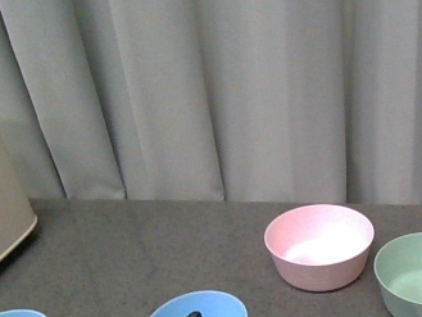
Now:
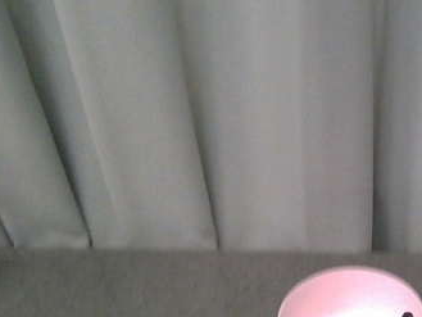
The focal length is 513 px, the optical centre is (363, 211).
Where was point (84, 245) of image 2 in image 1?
[121, 197]
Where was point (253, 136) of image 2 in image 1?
[252, 108]
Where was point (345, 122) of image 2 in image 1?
[321, 96]
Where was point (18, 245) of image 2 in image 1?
[71, 197]
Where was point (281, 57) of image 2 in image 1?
[272, 46]
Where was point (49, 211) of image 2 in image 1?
[96, 168]
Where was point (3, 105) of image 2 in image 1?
[68, 83]
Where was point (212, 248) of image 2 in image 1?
[220, 199]
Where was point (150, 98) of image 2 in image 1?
[176, 77]
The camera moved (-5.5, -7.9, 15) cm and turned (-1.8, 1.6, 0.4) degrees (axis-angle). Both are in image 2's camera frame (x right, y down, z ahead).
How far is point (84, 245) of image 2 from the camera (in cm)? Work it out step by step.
Match in image 1: (121, 197)
Lens distortion: small
With the camera's turn undone = (121, 197) rotated by (1.8, -1.6, -0.4) degrees = (103, 182)
Parallax in y = 182 - 245 = -63 px
Pixels from centre = 182 - 211 = -29 px
Depth = (focal length * move down - pixels from centre * move ahead) / parallax = (513 * (-7.9) - (-29) * 15) / (-63) = (-4052.7 - (-435)) / (-63) = -3617.7 / (-63) = 57.4 cm
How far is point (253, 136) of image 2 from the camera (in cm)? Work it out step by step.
Match in image 1: (252, 108)
Lens distortion: small
With the camera's turn undone = (252, 108) rotated by (1.8, -1.6, -0.4) degrees = (235, 91)
Parallax in y = 91 - 136 = -45 px
Pixels from centre = 91 - 211 = -120 px
Depth = (focal length * move down - pixels from centre * move ahead) / parallax = (513 * (-7.9) - (-120) * 15) / (-45) = (-4052.7 - (-1800)) / (-45) = -2252.7 / (-45) = 50.1 cm
